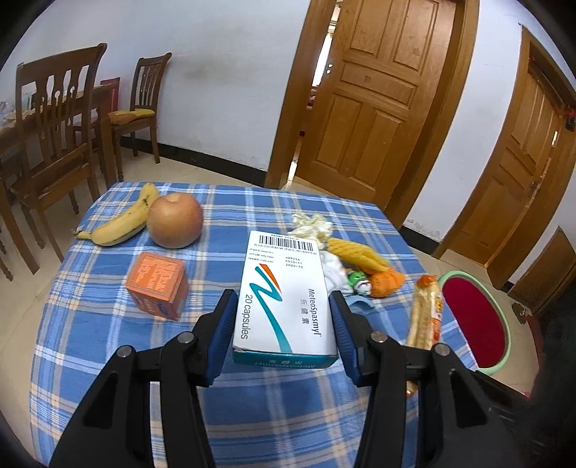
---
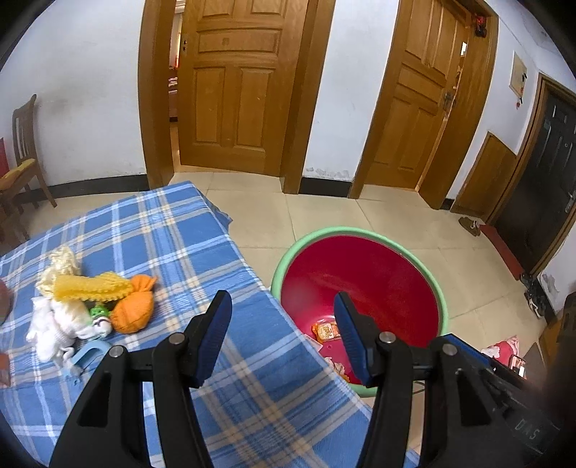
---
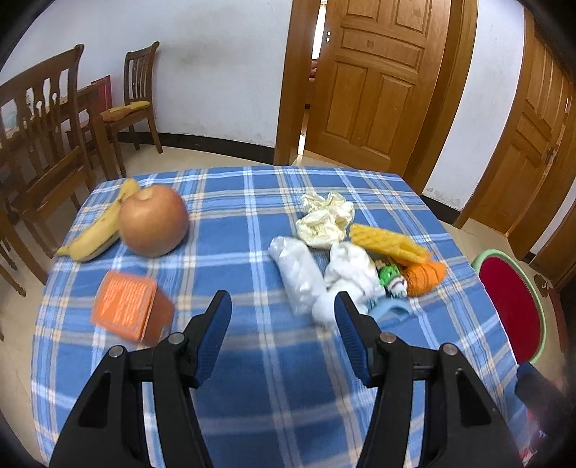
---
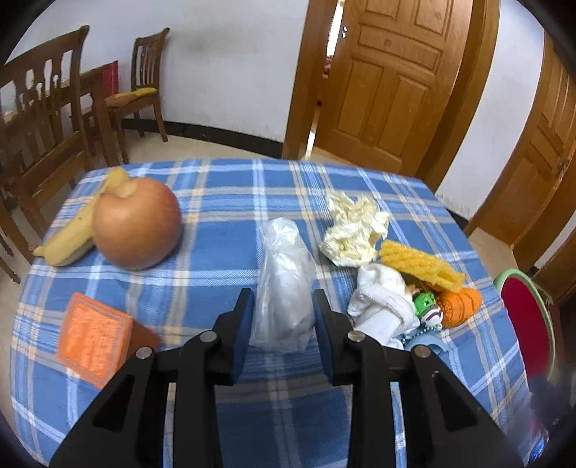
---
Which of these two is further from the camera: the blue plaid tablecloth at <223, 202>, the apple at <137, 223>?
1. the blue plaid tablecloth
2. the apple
1.

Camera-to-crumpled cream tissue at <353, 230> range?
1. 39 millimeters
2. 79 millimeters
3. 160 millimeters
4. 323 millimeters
3.

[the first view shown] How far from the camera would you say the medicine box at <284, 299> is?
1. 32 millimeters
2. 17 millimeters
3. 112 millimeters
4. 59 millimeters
3.

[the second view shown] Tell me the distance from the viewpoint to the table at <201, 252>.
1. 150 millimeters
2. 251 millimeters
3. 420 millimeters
2.

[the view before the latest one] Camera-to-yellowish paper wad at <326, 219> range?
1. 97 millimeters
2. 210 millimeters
2.

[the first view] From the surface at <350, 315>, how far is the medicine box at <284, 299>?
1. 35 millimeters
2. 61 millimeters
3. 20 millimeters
1.

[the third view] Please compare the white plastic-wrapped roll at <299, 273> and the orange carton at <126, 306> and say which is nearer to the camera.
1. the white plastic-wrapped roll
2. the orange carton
2.

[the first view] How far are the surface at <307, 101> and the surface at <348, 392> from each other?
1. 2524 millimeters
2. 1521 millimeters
2.

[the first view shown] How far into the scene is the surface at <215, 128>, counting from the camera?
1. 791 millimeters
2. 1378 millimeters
2.

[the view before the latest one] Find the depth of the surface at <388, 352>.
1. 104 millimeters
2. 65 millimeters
2.

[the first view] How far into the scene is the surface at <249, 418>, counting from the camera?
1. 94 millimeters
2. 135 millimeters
2.

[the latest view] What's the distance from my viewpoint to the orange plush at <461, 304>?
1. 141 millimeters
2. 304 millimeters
1.

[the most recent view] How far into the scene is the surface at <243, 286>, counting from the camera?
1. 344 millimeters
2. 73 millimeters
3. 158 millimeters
3.

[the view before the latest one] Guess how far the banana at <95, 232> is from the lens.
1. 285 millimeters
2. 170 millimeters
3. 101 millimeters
2.

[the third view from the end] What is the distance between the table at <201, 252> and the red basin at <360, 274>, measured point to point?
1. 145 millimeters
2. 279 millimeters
2.

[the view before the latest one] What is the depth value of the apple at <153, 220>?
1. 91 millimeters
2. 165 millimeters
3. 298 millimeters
2.

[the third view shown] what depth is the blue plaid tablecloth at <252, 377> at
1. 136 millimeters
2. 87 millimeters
1.

